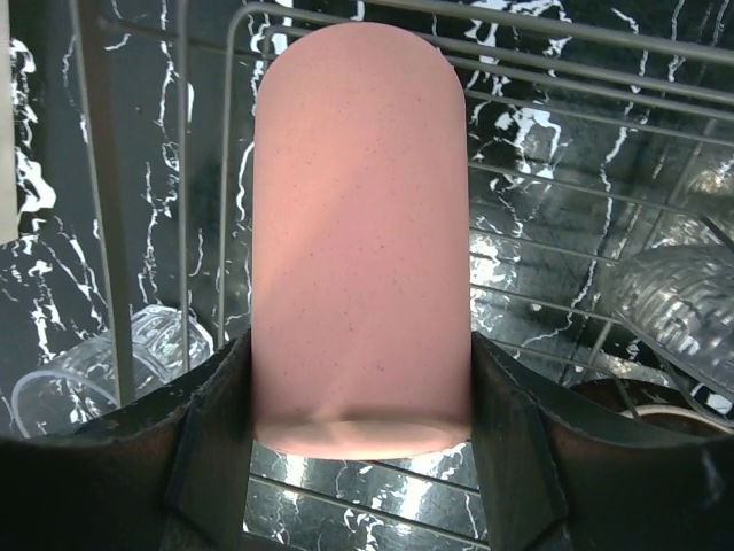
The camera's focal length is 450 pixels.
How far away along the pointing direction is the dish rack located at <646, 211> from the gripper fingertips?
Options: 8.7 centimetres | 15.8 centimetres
8.7 centimetres
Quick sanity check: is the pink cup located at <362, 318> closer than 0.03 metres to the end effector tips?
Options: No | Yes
No
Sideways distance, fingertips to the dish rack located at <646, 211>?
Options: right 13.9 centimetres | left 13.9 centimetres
right 13.9 centimetres
